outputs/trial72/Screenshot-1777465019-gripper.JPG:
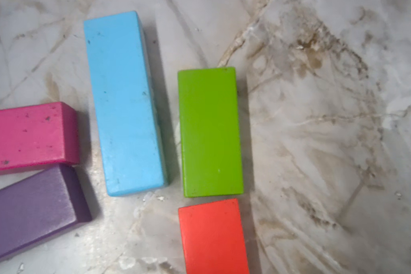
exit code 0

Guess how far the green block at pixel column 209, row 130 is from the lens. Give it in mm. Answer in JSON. {"value_mm": 131}
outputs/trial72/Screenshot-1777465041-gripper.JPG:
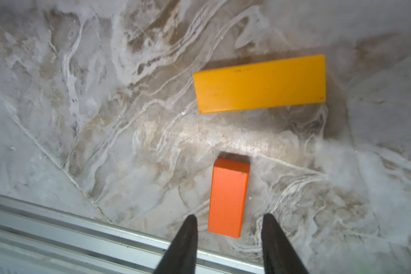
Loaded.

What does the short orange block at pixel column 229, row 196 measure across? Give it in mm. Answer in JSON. {"value_mm": 29}
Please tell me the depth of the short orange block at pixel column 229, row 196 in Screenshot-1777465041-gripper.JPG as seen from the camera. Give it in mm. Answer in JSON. {"value_mm": 162}
